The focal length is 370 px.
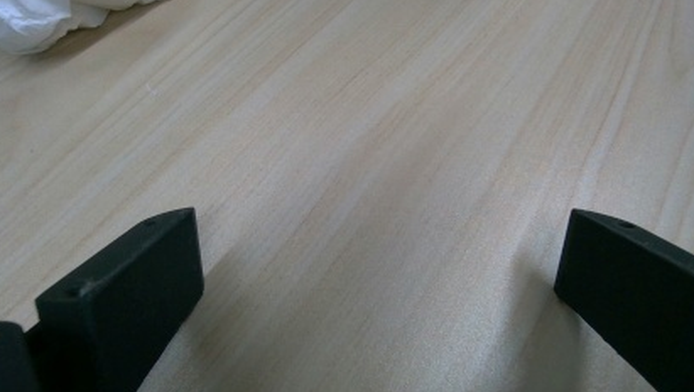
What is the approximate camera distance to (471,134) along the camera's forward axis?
0.398 ft

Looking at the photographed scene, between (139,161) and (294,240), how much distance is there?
0.057 m

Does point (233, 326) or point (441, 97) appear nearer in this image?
point (233, 326)

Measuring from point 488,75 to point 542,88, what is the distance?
0.064 ft

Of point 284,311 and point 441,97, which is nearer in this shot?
point 284,311

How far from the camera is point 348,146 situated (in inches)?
4.67

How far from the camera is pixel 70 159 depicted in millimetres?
116

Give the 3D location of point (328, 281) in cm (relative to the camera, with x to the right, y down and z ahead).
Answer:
(-0.5, 2.3, 10.0)

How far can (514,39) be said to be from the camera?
0.141 meters

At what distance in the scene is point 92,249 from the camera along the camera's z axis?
0.338 feet

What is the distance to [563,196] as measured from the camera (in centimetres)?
11.1

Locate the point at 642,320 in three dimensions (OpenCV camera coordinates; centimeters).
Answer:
(5.2, 2.2, 6.4)

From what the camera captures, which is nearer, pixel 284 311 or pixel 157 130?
pixel 284 311

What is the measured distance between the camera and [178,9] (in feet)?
0.483

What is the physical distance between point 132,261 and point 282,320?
0.044 metres

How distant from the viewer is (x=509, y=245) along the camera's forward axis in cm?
10.4

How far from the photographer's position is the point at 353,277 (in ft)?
0.328

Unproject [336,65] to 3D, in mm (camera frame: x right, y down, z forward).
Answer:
(-4, -48, 134)

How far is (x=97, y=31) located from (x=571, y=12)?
0.189 m

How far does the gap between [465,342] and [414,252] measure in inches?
1.03

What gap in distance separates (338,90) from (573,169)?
81mm
